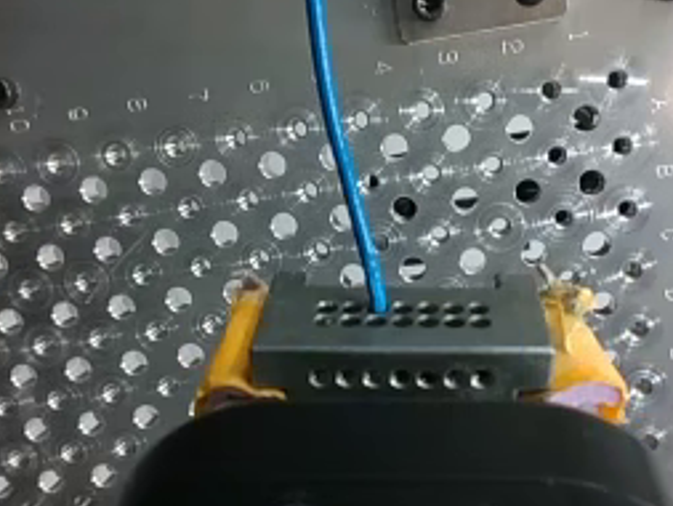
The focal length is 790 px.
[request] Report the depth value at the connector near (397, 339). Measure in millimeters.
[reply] 120 millimeters
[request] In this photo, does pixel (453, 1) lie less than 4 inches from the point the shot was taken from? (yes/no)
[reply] no
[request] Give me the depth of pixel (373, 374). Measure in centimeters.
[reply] 12.1 centimeters
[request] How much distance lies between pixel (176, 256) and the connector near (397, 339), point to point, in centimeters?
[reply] 16.4 centimeters
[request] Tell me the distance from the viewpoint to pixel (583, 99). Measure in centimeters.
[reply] 24.1 centimeters
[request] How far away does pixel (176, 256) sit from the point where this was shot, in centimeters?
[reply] 27.2 centimeters
